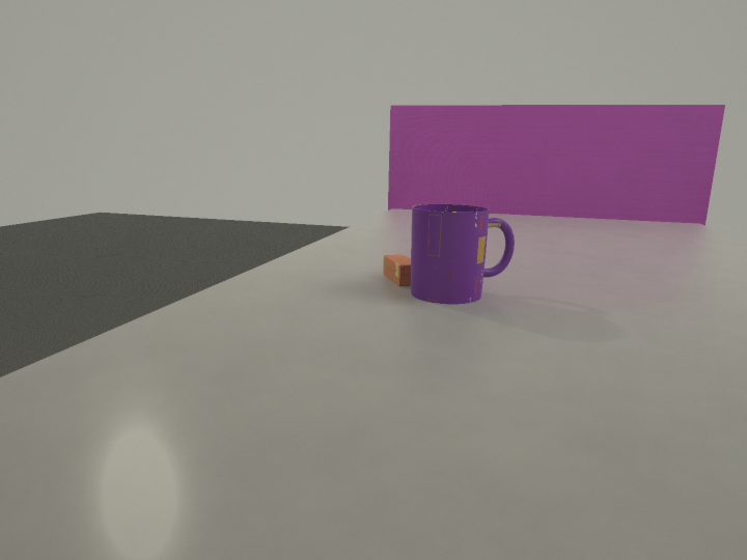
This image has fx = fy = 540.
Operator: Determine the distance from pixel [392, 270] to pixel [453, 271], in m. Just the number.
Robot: 0.113
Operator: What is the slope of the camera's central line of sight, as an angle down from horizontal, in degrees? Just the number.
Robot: 14
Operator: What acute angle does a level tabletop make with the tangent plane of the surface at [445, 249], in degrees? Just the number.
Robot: 89
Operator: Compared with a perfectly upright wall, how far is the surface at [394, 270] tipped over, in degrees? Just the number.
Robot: 1
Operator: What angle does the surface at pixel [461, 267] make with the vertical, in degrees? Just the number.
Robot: 2
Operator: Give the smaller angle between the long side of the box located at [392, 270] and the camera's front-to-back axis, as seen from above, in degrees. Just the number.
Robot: 17
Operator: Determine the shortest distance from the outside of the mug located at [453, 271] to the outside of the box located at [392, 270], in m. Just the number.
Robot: 0.006
